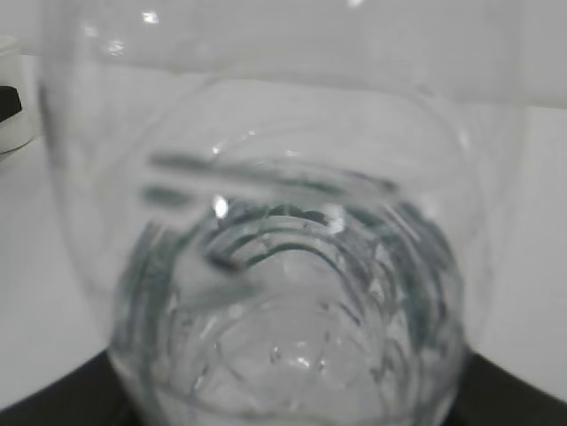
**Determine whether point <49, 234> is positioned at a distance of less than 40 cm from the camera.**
yes

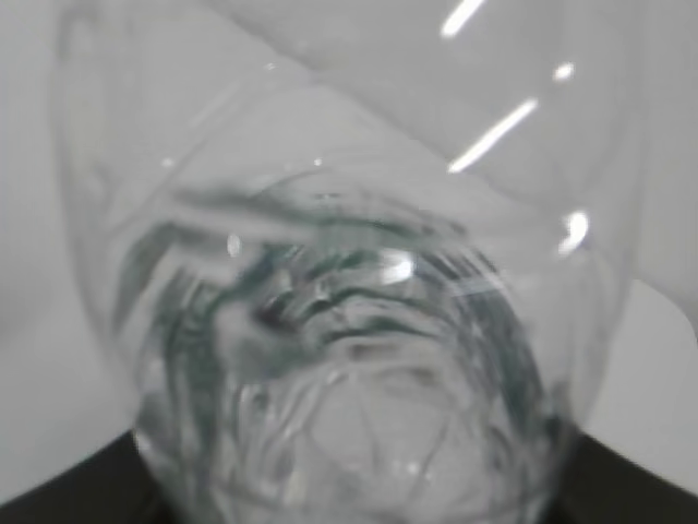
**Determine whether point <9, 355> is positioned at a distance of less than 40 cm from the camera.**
yes

